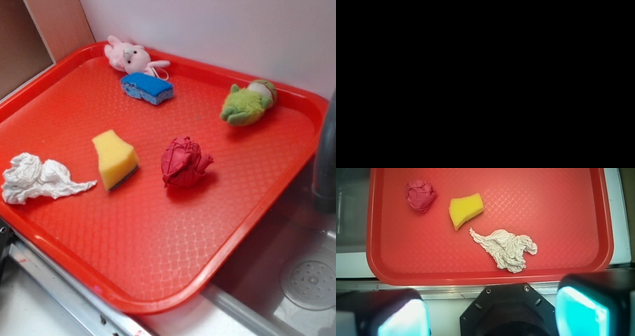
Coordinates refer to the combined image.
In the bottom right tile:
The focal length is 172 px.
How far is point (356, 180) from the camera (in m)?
0.304
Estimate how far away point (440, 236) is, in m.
0.287
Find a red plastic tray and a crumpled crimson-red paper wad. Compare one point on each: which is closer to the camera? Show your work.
Red plastic tray: at (570, 196), depth ≈ 29.8 cm
Crumpled crimson-red paper wad: at (421, 195), depth ≈ 25.8 cm
Compare the depths: 25.8 < 29.8
Answer: crumpled crimson-red paper wad
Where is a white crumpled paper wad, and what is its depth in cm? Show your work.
Pixel: (505, 248)
Opposite edges: (497, 266), (505, 230)
Apparent size = sqrt((505 - 497)^2 + (266 - 230)^2) = 37 px
Actual size ≈ 5.8 cm
Distance = focal length * actual size / apparent size = 172 * 5.8 / 37 = 27.0 cm
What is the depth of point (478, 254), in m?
0.282
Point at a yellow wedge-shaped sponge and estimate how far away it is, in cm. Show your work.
Pixel: (465, 210)
Opposite edges: (450, 215), (483, 207)
Apparent size = sqrt((483 - 450)^2 + (215 - 207)^2) = 34 px
Actual size ≈ 5.3 cm
Distance = focal length * actual size / apparent size = 172 * 5.3 / 34 = 26.8 cm
